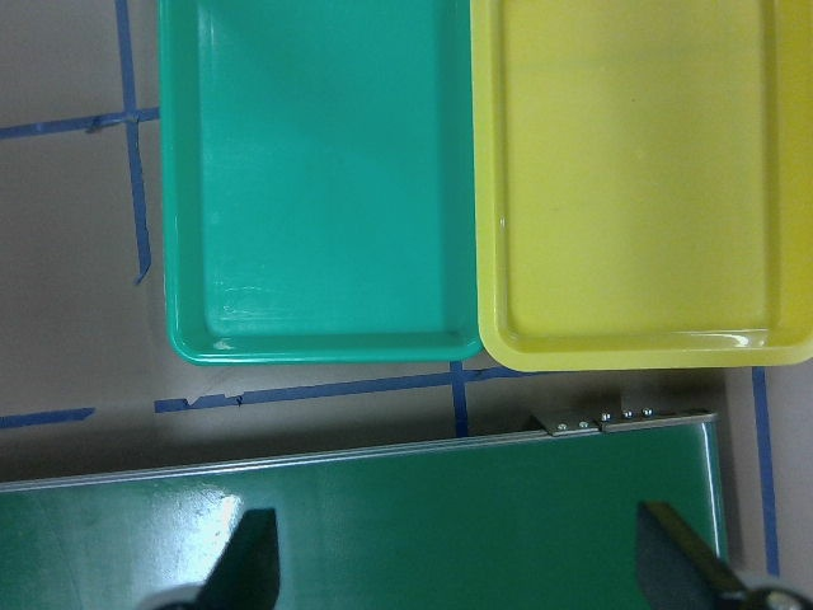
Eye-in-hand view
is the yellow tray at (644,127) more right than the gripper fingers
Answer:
yes
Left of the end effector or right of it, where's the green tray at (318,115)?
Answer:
left
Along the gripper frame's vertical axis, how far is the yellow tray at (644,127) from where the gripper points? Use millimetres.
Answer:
up by 162 millimetres
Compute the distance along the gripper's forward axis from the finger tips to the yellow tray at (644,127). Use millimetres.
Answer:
322 millimetres
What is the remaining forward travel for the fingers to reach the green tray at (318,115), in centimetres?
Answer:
33.2 centimetres
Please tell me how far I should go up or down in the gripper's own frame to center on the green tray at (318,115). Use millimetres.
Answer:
up by 174 millimetres
